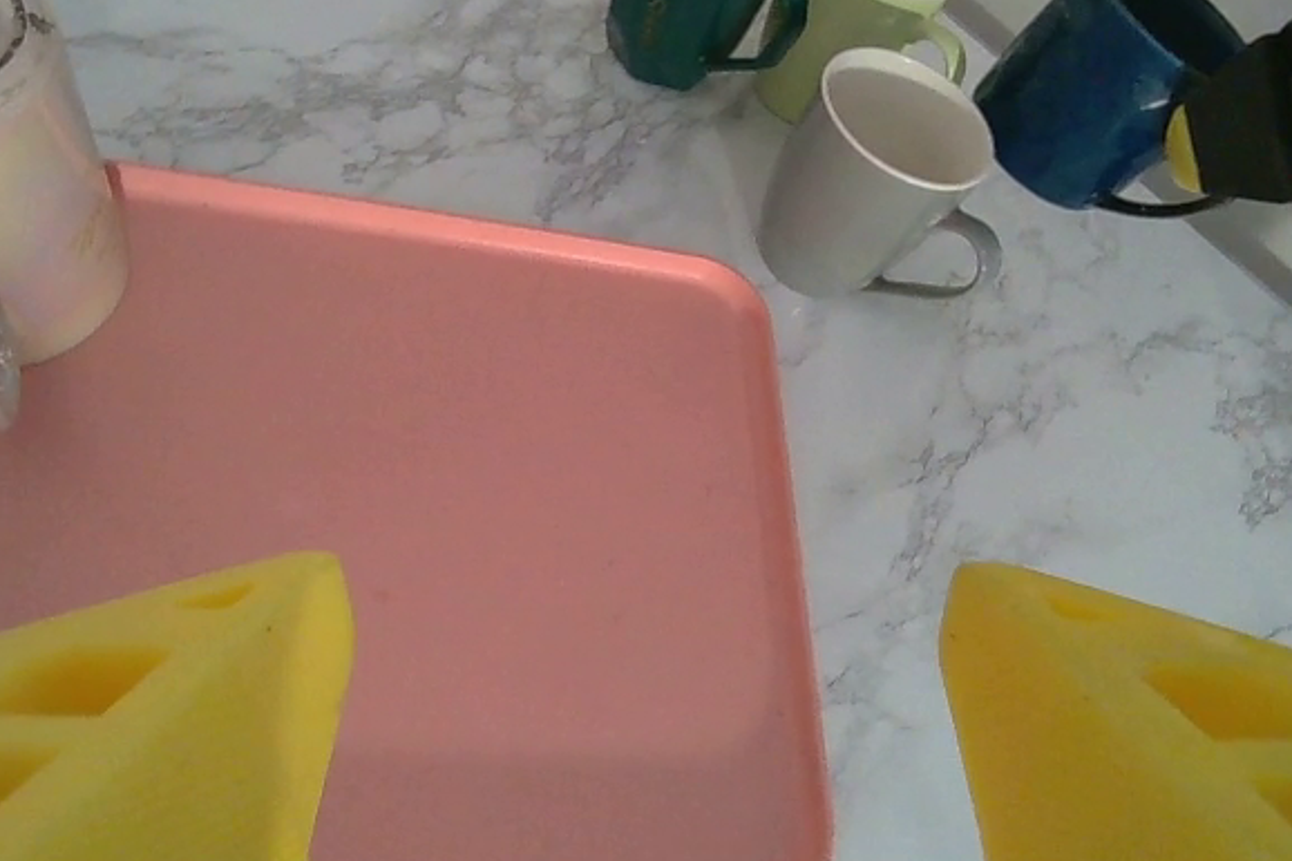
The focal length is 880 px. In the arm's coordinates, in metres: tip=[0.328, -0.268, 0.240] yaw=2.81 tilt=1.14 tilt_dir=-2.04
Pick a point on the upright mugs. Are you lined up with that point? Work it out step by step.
Upright mugs: at (879, 168)
Spot straight below the gripper: (445, 815)
Error right in the image ≈ 0.129 m
Error up in the image ≈ 0.223 m
Image right, in the arm's axes = (cos(yaw), sin(yaw)) = (cos(2.81), sin(2.81)) = (-0.946, 0.326)
Image up, in the arm's axes = (-sin(yaw), cos(yaw)) = (-0.326, -0.946)
Move = error right × image right + error up × image up = 0.129 × (-0.946, 0.326) + 0.223 × (-0.326, -0.946) = (-0.195, -0.169) m
Goal = tip + move = (0.328, -0.268) + (-0.195, -0.169) = (0.133, -0.437) m
Length of the move = √((-0.195)² + (-0.169)²) = 0.258 m
Lined up (within 0.02 m)? 0.258 ≥ 0.02, so no
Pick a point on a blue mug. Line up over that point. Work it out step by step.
Blue mug: at (1080, 68)
Spot straight below the gripper: (445, 815)
Error right in the image ≈ 0.212 m
Error up in the image ≈ 0.272 m
Image right, in the arm's axes = (cos(yaw), sin(yaw)) = (cos(2.81), sin(2.81)) = (-0.946, 0.326)
Image up, in the arm's axes = (-sin(yaw), cos(yaw)) = (-0.326, -0.946)
Move = error right × image right + error up × image up = 0.212 × (-0.946, 0.326) + 0.272 × (-0.326, -0.946) = (-0.289, -0.188) m
Goal = tip + move = (0.328, -0.268) + (-0.289, -0.188) = (0.039, -0.456) m
Length of the move = √((-0.289)² + (-0.188)²) = 0.345 m
Already lined up (within 0.02 m)? 0.345 ≥ 0.02, so no
